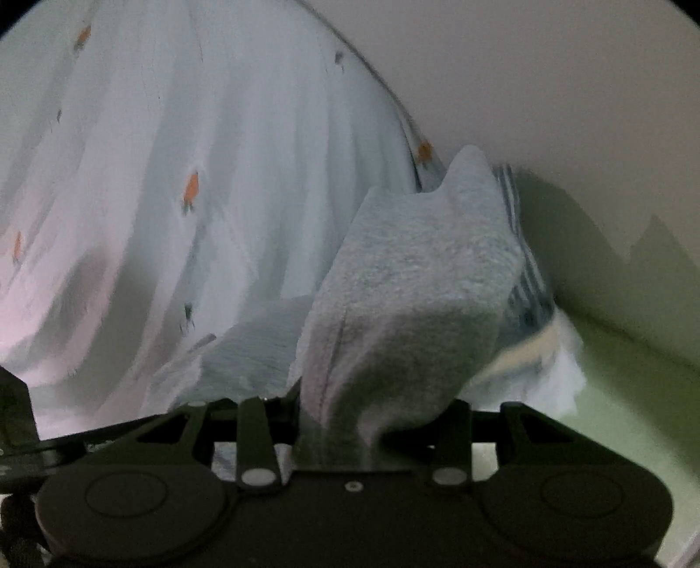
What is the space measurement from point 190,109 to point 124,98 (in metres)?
0.139

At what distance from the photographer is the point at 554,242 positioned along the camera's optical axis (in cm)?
39.4

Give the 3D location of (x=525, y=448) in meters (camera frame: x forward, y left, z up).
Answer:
(0.062, -0.039, -0.033)

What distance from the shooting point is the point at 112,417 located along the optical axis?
50.3 cm

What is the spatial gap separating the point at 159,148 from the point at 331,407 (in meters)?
0.516

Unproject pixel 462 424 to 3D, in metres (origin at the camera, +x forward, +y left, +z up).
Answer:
(0.076, -0.027, -0.031)

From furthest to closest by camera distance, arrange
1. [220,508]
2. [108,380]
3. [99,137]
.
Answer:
[108,380], [99,137], [220,508]

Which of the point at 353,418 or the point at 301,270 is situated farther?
the point at 301,270

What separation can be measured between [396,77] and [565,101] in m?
0.297

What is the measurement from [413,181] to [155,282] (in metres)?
0.461

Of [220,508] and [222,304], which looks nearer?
[220,508]

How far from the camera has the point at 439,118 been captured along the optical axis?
16.65 inches

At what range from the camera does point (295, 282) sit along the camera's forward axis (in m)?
0.502

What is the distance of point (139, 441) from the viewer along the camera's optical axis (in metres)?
0.063

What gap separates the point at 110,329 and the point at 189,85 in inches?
17.22

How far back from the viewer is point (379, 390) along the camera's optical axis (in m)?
0.089

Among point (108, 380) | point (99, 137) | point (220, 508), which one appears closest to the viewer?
point (220, 508)

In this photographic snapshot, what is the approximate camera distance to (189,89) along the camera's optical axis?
1.254ft

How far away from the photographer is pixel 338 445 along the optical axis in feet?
0.296

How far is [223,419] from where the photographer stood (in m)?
0.084

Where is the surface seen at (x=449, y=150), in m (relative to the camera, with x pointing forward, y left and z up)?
(0.472, -0.152, 0.254)

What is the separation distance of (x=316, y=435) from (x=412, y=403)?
0.030m

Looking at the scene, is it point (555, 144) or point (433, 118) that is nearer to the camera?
point (555, 144)
